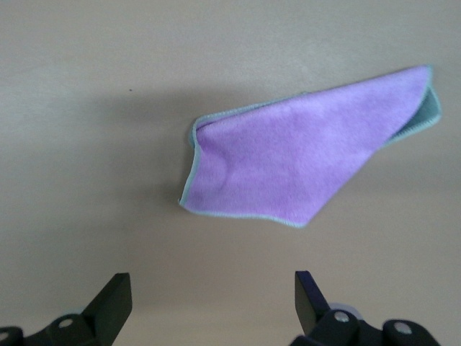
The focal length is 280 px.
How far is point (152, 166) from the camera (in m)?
0.30
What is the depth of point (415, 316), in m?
0.35
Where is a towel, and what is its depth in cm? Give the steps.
Position in the image: (272, 160)
Edges: (185, 187), (410, 134)
Size in the image = sqrt((410 - 185)**2 + (187 - 134)**2) = 231 px
Actual size ~ 24.0 cm
Depth = focal length * actual size / size in the image = 280 * 24.0 / 231 = 29.1 cm
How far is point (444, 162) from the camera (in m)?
0.30
